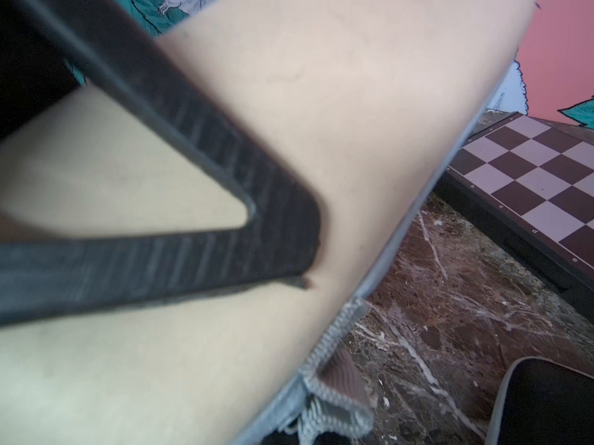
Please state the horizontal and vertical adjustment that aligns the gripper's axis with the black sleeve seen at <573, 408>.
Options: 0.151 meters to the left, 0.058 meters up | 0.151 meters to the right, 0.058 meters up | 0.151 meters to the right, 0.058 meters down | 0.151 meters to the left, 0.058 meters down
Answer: 0.151 meters to the right, 0.058 meters down
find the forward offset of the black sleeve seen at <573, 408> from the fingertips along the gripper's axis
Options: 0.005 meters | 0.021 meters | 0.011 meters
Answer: 0.021 meters
